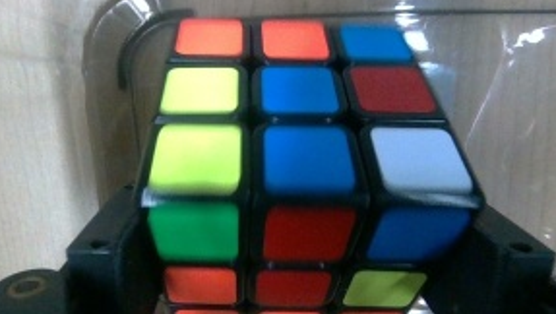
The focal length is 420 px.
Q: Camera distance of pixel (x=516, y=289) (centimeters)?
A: 7.0 centimetres
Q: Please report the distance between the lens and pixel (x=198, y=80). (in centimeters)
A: 8.8 centimetres
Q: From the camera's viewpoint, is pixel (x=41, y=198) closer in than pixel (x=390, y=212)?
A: no
